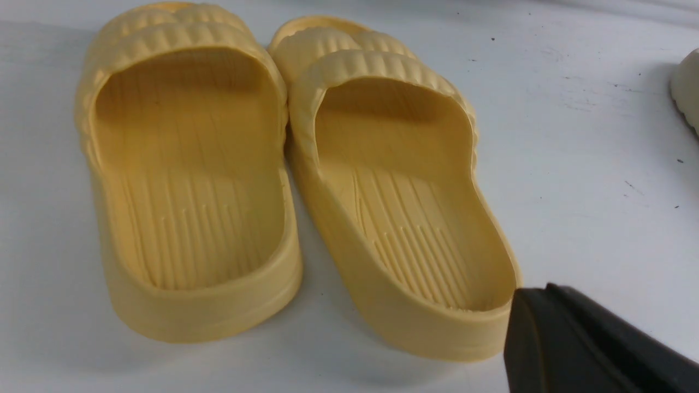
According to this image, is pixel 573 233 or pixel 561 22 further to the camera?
pixel 561 22

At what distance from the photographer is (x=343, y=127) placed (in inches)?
11.29

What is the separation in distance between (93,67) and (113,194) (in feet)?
0.190

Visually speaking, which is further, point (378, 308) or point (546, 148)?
point (546, 148)

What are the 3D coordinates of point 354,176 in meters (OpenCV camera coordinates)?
(0.001, -0.014, 0.260)

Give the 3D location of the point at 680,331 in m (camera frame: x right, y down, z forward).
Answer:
(0.165, 0.065, 0.248)

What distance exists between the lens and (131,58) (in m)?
0.223

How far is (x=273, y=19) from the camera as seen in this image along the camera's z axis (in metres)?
0.376

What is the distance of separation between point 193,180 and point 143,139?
4.0cm

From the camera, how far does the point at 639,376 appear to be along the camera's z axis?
86 mm

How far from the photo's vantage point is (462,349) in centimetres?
19.9

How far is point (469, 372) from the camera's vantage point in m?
0.214

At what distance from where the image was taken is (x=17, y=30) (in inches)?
12.73

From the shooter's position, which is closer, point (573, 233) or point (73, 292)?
point (73, 292)

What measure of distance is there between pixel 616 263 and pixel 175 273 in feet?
0.745

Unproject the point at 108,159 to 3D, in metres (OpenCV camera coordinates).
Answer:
(-0.115, -0.020, 0.235)

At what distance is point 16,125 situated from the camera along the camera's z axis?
267 millimetres

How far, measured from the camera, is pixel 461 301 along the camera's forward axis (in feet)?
0.712

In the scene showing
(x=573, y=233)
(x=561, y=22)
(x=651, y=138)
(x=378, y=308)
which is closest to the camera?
(x=378, y=308)

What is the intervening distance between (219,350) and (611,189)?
253 millimetres

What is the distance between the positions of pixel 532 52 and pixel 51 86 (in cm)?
35.3

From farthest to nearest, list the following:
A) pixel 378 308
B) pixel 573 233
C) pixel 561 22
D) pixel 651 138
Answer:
pixel 561 22 → pixel 651 138 → pixel 573 233 → pixel 378 308

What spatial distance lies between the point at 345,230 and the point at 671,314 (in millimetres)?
175
